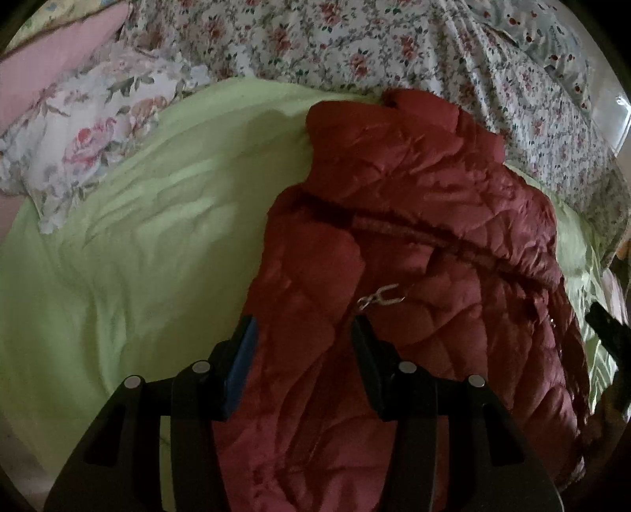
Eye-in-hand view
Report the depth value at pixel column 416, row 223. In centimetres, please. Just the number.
20.8
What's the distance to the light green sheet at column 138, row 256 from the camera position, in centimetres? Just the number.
21.1
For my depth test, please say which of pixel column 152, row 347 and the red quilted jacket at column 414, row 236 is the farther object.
red quilted jacket at column 414, row 236
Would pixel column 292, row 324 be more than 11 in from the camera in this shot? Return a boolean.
false
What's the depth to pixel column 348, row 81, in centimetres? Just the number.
36.1
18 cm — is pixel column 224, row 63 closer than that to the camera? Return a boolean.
false
